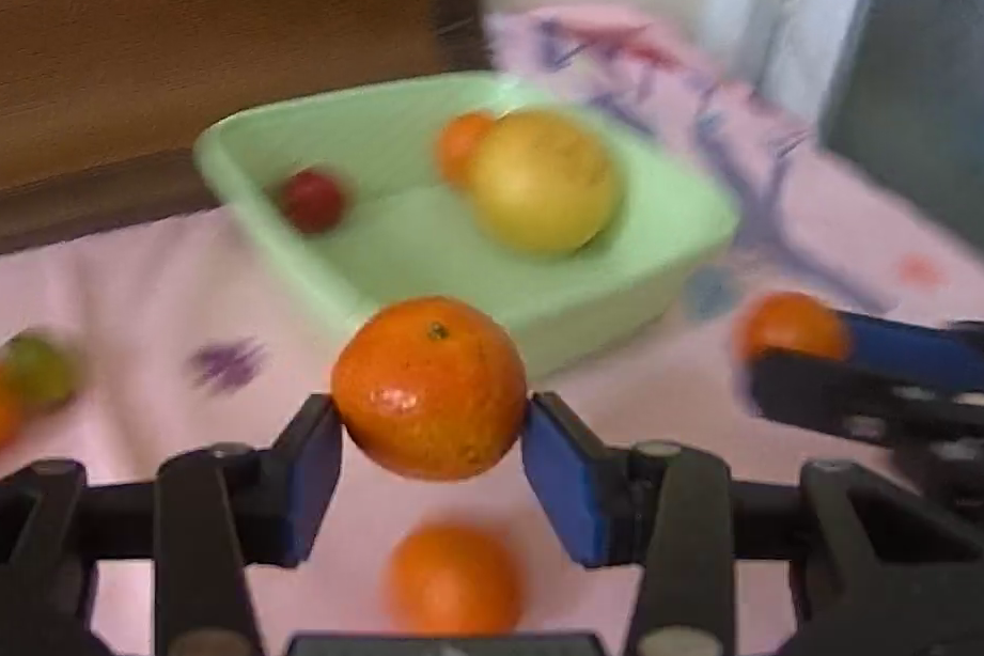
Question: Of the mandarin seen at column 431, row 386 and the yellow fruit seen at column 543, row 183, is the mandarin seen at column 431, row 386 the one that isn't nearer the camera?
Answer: no

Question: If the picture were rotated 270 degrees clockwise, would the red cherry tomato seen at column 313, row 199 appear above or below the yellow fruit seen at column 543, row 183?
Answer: below

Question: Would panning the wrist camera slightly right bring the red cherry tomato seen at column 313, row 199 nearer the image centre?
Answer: no

